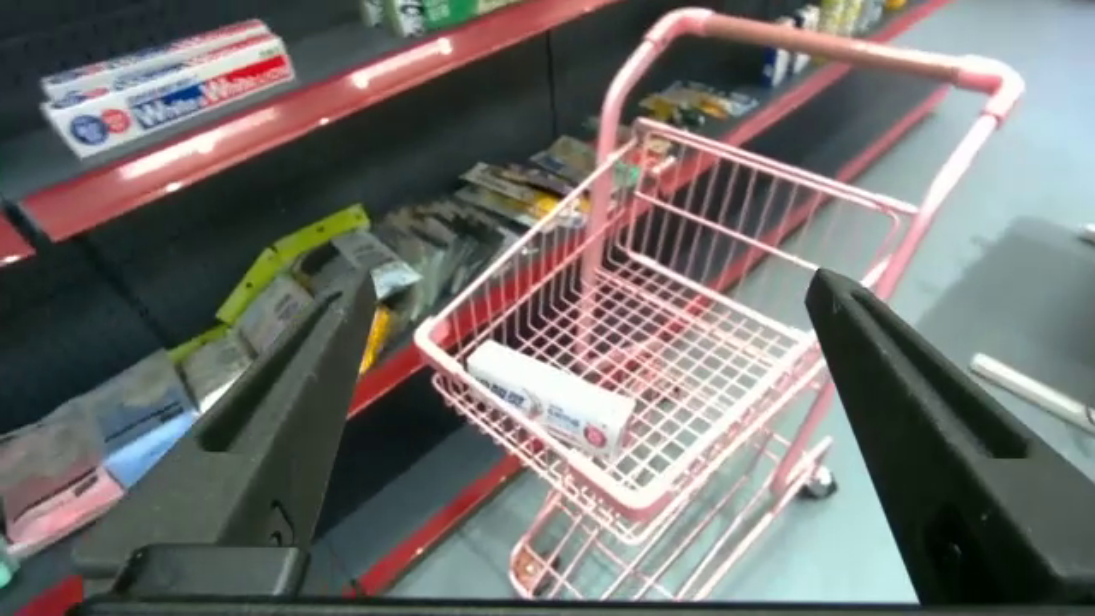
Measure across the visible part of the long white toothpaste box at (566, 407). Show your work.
Actual size ≈ 19.4 cm
Edge pixels: (468, 366), (626, 432)
Size in pixels = √((626 - 468)² + (432 - 366)²) = 171 px
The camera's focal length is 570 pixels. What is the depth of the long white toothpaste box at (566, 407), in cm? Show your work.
Depth = focal length × actual size / size in pixels = 570 × 19.4 / 171 = 64.7 cm
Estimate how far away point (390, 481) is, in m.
1.183
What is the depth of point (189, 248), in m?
0.895
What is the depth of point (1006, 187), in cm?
182.6
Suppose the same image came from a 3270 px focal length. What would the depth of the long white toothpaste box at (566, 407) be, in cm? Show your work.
Depth = focal length × actual size / size in pixels = 3270 × 19.4 / 171 = 371.0 cm
